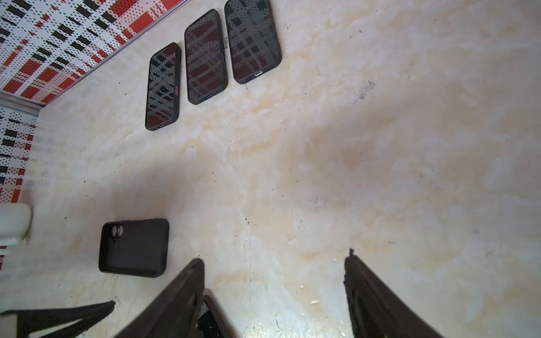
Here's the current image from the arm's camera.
> Ignoring the half of the frame that the matte black phone case near 132,254 is missing from, which half remains to look at, right or left?
left
> From the wrist camera's view, if the gripper slides left, is it moving toward or away from the whole phone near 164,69?
toward
> Which direction, right or left, would you tug the matte black phone case near 132,254 to get it nearer the middle of the image?
right
